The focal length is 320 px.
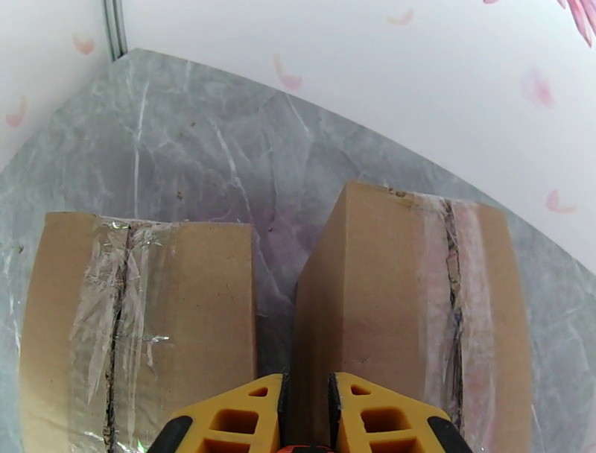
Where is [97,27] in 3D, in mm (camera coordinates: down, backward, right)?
(-399, -406, -417)

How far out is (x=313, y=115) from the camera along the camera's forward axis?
45.2cm

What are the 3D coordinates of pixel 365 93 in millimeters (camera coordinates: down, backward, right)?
(-191, -417, 84)

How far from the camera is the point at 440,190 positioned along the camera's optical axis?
0.42 m

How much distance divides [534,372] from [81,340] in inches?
19.27

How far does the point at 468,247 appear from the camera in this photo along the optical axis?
6.84 inches

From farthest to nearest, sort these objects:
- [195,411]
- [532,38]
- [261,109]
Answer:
[261,109] > [532,38] > [195,411]

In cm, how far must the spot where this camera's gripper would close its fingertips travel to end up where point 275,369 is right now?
20.4

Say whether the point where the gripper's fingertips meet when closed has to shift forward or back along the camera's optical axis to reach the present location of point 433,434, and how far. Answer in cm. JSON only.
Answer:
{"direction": "back", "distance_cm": 3.7}

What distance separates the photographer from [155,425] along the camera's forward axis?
10.1cm

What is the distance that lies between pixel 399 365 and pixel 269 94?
1.432 ft

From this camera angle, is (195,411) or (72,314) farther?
(72,314)

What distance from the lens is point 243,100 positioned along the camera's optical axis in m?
0.45

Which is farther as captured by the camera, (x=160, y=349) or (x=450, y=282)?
(x=450, y=282)

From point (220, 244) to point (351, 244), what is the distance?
0.07 m

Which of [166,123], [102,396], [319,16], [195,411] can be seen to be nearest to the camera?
[195,411]

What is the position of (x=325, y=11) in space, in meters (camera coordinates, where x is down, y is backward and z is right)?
(-0.283, -0.339, 0.024)

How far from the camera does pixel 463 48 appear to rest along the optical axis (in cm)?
30.0

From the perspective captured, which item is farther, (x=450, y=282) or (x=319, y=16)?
(x=319, y=16)

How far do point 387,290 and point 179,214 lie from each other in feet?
0.86

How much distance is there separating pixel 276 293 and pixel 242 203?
0.11 m

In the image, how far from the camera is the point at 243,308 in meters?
0.13

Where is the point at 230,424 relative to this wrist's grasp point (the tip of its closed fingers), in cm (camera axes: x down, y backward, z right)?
(0.3, 2.1, -2.3)

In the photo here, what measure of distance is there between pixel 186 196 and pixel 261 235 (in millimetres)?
101

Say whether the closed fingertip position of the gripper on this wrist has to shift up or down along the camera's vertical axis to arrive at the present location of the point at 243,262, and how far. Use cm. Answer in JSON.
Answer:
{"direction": "up", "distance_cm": 3.3}

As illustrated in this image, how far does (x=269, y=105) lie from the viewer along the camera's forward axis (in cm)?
44.8

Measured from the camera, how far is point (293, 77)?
0.44 metres
